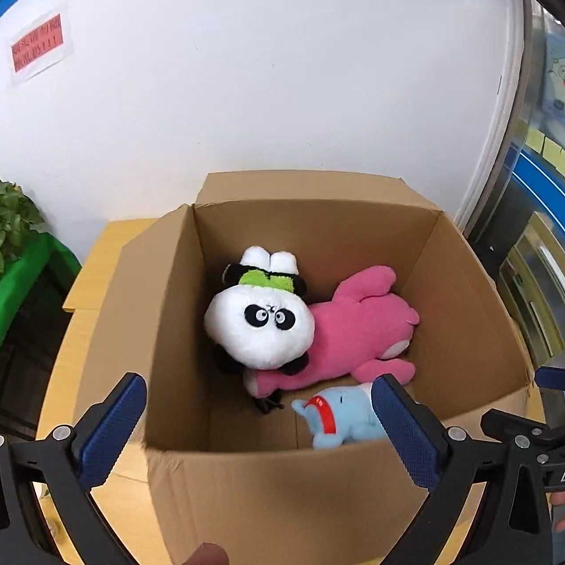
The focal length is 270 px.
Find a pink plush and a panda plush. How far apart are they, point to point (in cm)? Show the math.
Pink plush: at (364, 326), depth ≈ 45.2 cm
Panda plush: at (259, 322), depth ≈ 35.4 cm
Difference in the image plane ≈ 18.7 cm
Depth difference = 45.2 - 35.4 = 9.8 cm
Straight-line distance = √(difference in the image plane² + depth difference²) = √(18.7² + 9.8²) = 21.1 cm
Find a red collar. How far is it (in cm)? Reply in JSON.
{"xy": [323, 406], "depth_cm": 35.3}
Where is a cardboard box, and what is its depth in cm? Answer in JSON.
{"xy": [235, 478], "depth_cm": 18.1}
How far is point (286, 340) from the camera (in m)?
0.357
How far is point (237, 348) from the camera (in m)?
0.355
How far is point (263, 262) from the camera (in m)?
0.423
